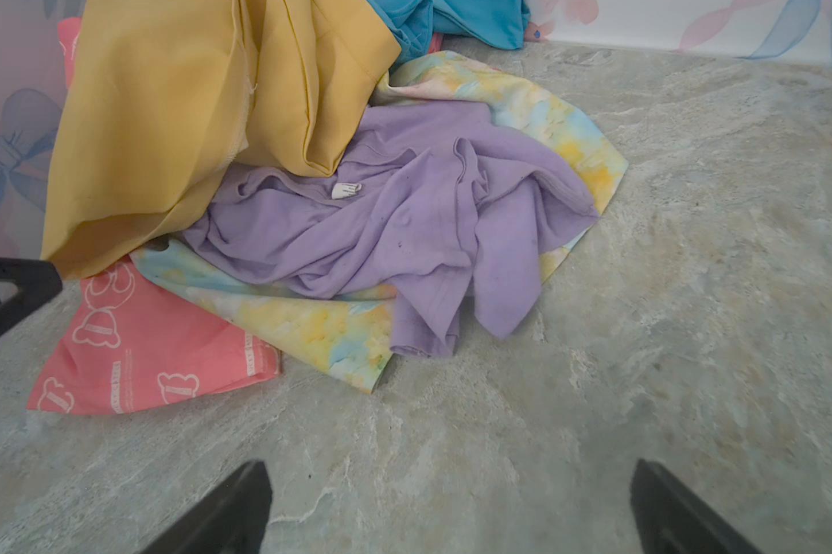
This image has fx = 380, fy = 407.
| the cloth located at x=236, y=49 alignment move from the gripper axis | 0.157 metres left; 0.092 metres up. |
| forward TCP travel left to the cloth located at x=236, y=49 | 0.267 metres. |
